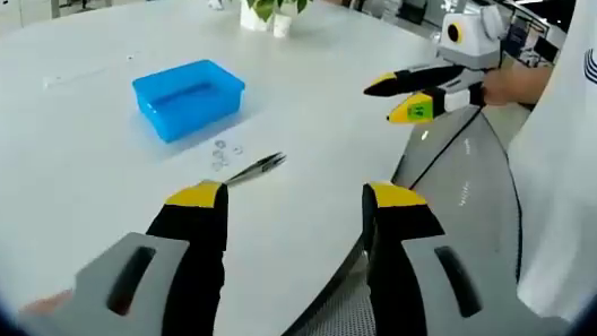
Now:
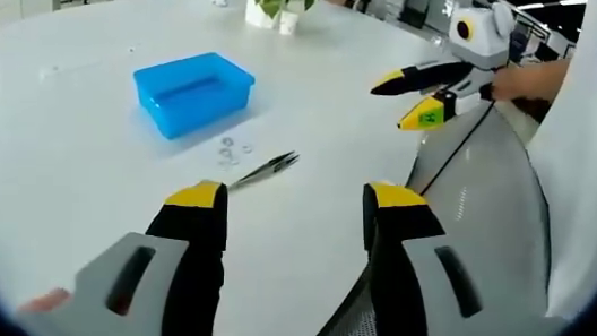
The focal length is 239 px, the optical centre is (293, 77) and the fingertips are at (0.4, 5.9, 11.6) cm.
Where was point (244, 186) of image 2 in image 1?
[234, 184]
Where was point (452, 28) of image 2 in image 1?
[444, 31]
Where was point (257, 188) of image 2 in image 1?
[246, 186]
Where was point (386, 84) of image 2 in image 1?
[379, 84]
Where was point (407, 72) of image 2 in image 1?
[400, 75]
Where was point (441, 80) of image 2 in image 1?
[432, 83]
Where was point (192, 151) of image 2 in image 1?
[189, 152]
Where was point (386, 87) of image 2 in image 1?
[378, 88]
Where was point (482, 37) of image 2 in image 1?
[471, 40]
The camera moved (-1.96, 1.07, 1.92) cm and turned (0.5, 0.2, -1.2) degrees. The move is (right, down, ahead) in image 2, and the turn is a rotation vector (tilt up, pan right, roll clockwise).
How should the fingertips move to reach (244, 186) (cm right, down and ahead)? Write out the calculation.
Match in image 1: (234, 184)
Lens distortion: too large to triangulate
Depth by eye ~ 25.5 cm
Right of the camera ~ -5.7 cm
Down from the camera ~ 12.7 cm
Offset = (right, down, depth) - fingertips = (-5.7, 12.7, 25.5) - (0.4, 5.9, 11.6) = (-6.1, 6.8, 13.9) cm
Is that point where the fingertips would close? no
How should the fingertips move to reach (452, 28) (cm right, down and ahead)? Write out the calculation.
Match in image 1: (444, 31)
Lens distortion: too large to triangulate
Depth by eye ~ 24.7 cm
Right of the camera ~ 20.0 cm
Down from the camera ~ -6.1 cm
Offset = (right, down, depth) - fingertips = (20.0, -6.1, 24.7) - (0.4, 5.9, 11.6) = (19.6, -12.0, 13.1) cm
Is that point where the fingertips would close? no
